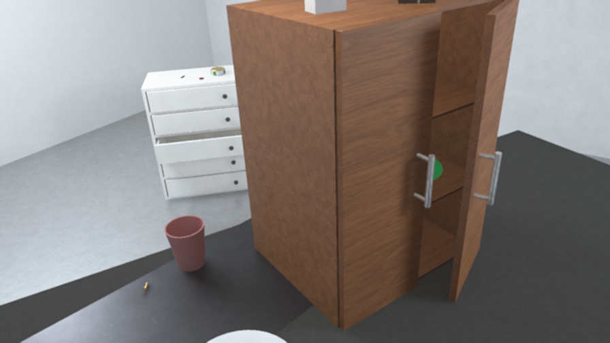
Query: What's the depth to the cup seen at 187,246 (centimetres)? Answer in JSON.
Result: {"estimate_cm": 102.1}
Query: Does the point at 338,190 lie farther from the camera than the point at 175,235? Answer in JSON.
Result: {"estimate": false}
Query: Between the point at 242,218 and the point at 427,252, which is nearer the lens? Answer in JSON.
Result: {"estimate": "point at 427,252"}
